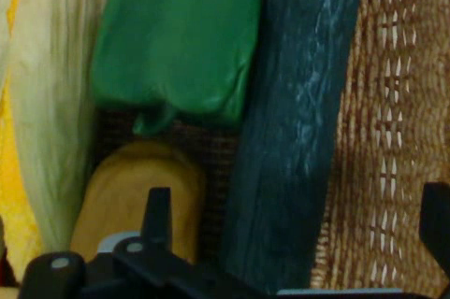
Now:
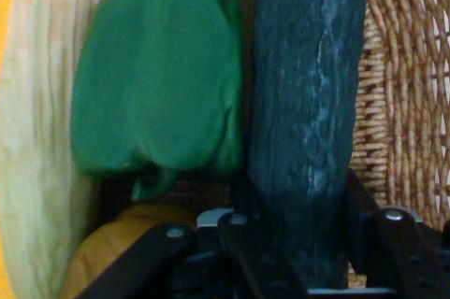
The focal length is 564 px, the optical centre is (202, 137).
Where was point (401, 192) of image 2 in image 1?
[347, 127]
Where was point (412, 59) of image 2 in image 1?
[366, 9]
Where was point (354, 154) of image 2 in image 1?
hidden
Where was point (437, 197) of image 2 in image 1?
[377, 132]
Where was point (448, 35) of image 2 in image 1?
out of view
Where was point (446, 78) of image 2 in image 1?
[394, 26]
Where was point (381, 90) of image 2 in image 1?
hidden
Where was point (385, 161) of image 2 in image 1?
hidden
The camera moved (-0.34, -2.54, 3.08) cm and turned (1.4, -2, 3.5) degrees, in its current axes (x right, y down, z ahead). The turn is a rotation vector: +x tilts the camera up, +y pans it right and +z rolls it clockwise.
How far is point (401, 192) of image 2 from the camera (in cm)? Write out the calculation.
Match in image 1: (347, 127)
Lens distortion: small
With the camera's turn undone = (347, 127) rotated by (-1.4, 2, -3.5) degrees = (368, 131)
Parallax in y = 131 - 192 = -61 px
Pixels from centre = 131 - 137 = -6 px
Depth = (focal length · move down - pixels from centre · move ahead) / parallax = (564 · (-2.54) - (-6) · 3.08) / (-61) = (-1432.56 - (-18.48)) / (-61) = -1414.08 / (-61) = 23.2 cm
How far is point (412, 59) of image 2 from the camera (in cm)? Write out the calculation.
Match in image 1: (366, 9)
Lens distortion: small
With the camera's turn undone = (366, 9) rotated by (-1.4, 2, -3.5) degrees = (379, 12)
Parallax in y = 12 - 59 = -47 px
Pixels from centre = 12 - 137 = -125 px
Depth = (focal length · move down - pixels from centre · move ahead) / parallax = (564 · (-2.54) - (-125) · 3.08) / (-47) = (-1432.56 - (-385)) / (-47) = -1047.56 / (-47) = 22.3 cm
